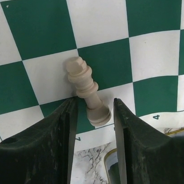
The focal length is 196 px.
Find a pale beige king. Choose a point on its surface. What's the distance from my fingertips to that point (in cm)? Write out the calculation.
Where the fingertips would meet: at (94, 102), depth ≈ 14.9 cm
Pale beige king: at (86, 86), depth ≈ 13.8 cm
Ahead = object depth − fingertip depth = 13.8 − 14.9 = -1.1 cm
Right of the fingertips ≈ -0.5 cm
Down from the fingertips ≈ -1.3 cm
Distance = √(ahead² + right² + down²) = √((-1.1)² + (-0.5)² + (-1.3)²) = 1.8 cm
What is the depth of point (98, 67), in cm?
14.2
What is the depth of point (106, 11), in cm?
12.5
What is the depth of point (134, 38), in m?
0.14
